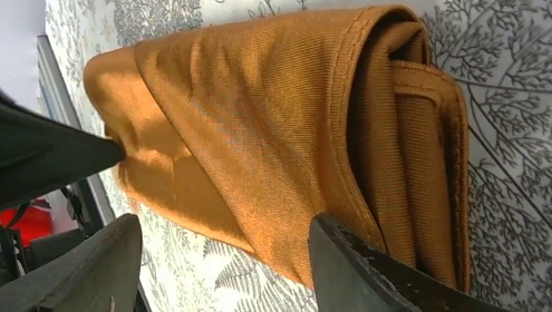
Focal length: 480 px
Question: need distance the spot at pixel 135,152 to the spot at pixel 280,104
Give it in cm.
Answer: 14.6 centimeters

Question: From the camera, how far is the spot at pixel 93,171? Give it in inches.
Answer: 10.6 inches

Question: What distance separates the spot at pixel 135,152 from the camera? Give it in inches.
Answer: 10.4 inches

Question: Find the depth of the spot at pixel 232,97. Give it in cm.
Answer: 16.6 centimeters

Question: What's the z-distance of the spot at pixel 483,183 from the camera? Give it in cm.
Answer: 11.4 centimeters

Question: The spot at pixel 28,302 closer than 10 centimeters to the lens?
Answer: yes

